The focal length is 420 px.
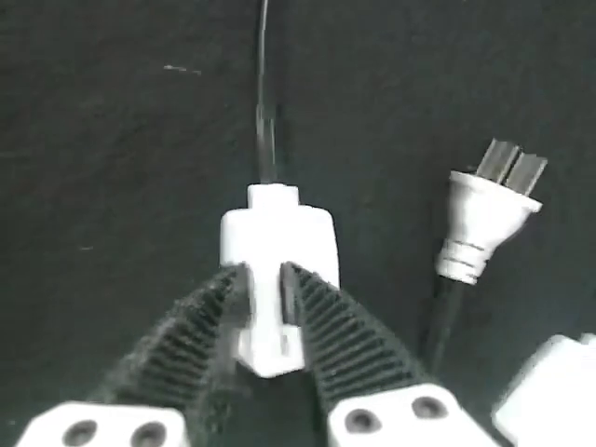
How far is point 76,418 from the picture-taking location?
73mm

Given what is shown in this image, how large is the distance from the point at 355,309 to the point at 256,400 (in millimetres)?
71

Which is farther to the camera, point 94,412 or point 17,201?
point 17,201

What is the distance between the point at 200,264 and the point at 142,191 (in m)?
0.030

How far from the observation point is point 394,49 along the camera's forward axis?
0.146 metres

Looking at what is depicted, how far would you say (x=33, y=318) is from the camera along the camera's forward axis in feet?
0.429

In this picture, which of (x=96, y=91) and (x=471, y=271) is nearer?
(x=96, y=91)

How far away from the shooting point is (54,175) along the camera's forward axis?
4.96 inches

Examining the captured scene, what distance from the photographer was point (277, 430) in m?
0.156

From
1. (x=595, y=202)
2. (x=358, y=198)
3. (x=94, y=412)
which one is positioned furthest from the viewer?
(x=595, y=202)

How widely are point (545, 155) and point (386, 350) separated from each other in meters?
0.121

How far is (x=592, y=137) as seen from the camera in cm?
17.0

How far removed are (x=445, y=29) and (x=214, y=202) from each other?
0.330ft

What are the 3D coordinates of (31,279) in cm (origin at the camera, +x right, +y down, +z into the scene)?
(-7.9, 1.9, 12.9)

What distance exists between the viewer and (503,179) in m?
0.158

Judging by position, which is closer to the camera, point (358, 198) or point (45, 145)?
point (45, 145)

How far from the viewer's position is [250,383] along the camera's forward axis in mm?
150

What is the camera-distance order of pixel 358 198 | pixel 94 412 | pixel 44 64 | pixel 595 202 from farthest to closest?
1. pixel 595 202
2. pixel 358 198
3. pixel 44 64
4. pixel 94 412

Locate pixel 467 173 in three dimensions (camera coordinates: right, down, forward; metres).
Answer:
(0.064, -0.016, 0.156)

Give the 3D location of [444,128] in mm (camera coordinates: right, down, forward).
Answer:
(55, -32, 154)

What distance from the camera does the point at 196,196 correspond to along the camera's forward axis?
13.7 centimetres

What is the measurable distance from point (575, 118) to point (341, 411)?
0.513 ft

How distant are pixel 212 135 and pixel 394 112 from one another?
0.064 meters
